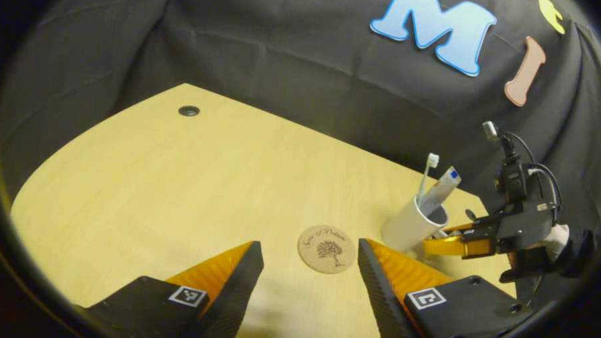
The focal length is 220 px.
- Could you figure out which of the spot at 479,124 and the coaster @ 327,248 is farther away?
(1) the coaster @ 327,248
(2) the spot at 479,124
- 2
- depth check: the spot at 136,149 beyond the draped black cloth wall @ 261,59?
(1) No
(2) Yes
- 1
- Find the real distance, not the image one, between the pale wooden table @ 154,192 and the spot at 275,124.
(1) 9.0 cm
(2) 37.3 cm
(3) 18.3 cm
(4) 4.4 cm
- 2
- Of the spot at 275,124 and the spot at 283,232, which is a longer way from the camera?
(1) the spot at 283,232
(2) the spot at 275,124
- 2
- From the camera's point of view, is the pale wooden table @ 154,192 more than 20 cm away?
(1) No
(2) Yes
- 2
